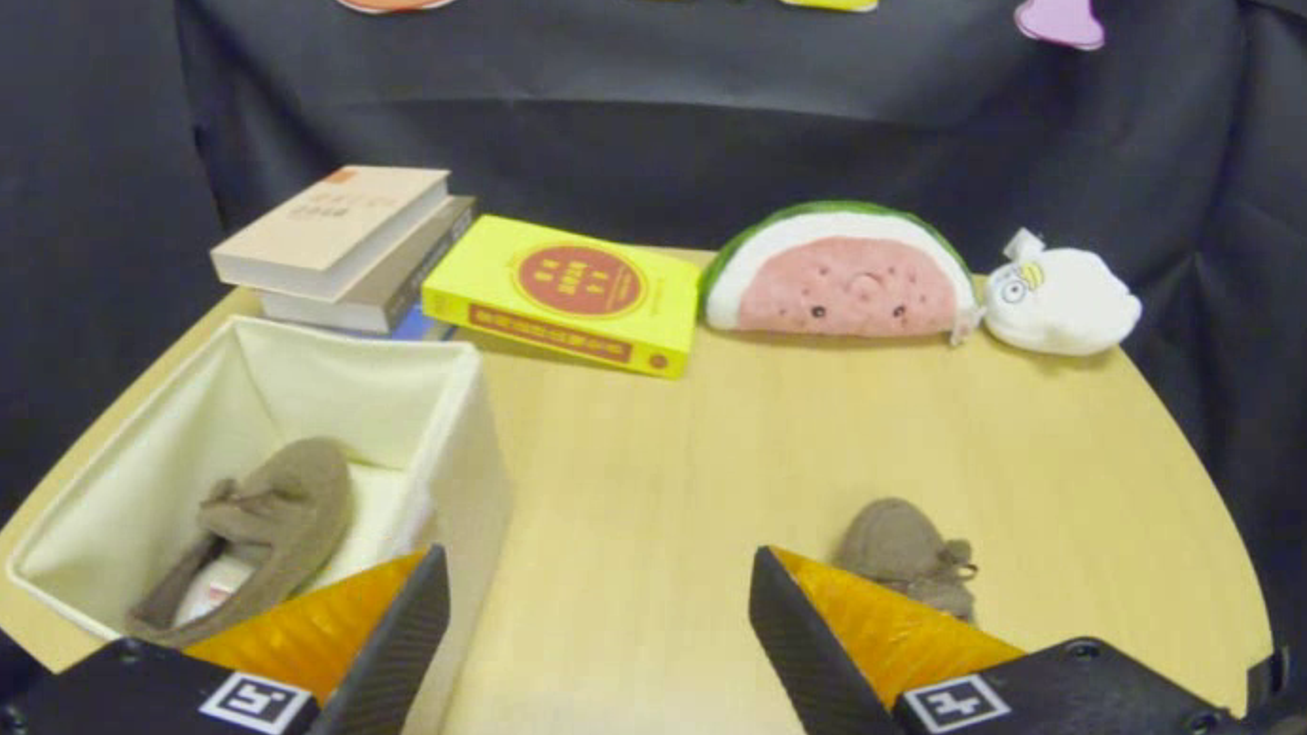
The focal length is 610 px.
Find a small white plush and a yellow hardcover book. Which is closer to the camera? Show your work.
Small white plush: pixel (1063, 307), depth ≈ 53.0 cm
Yellow hardcover book: pixel (591, 298), depth ≈ 59.6 cm
Comparison: 53.0 < 59.6
Closer: small white plush
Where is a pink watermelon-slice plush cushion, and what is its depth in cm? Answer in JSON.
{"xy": [836, 269], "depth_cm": 57.8}
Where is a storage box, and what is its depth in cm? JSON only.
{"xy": [279, 383], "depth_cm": 39.1}
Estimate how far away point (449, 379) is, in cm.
34.6
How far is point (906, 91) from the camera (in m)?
0.762
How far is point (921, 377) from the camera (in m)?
0.570
